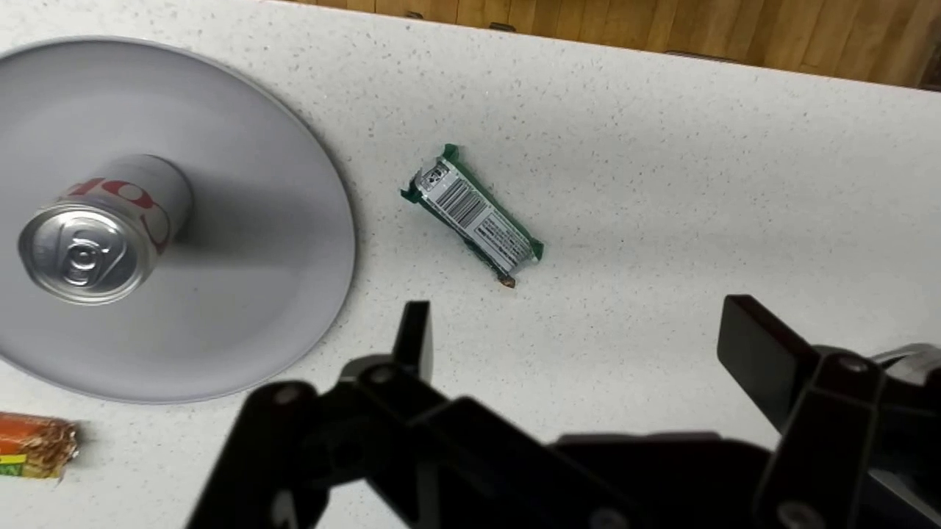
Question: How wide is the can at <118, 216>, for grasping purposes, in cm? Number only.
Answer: 6

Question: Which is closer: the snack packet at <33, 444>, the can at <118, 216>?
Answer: can

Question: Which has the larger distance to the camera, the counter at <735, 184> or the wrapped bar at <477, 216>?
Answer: counter

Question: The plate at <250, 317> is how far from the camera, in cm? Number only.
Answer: 41

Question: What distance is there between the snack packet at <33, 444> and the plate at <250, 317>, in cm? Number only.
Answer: 18

